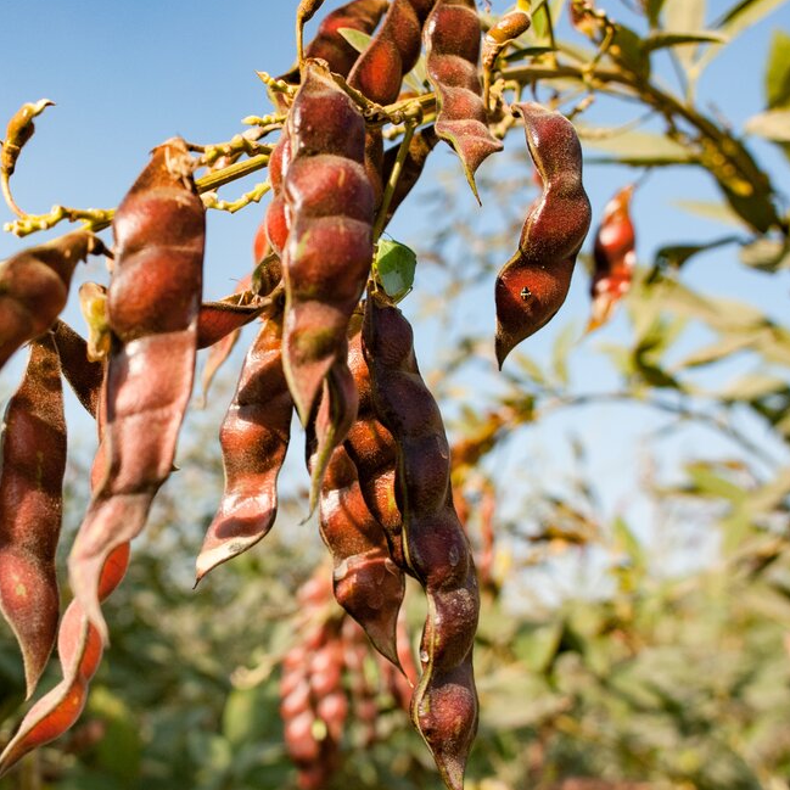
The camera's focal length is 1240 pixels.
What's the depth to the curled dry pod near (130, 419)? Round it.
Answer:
It's about 7 inches away.
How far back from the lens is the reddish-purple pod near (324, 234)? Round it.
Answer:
Estimated at 7 inches.
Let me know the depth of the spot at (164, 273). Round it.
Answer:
About 7 inches.
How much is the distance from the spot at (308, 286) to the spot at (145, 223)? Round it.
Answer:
Somewhere around 1 inch.
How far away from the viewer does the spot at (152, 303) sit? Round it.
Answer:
I'd estimate 7 inches.
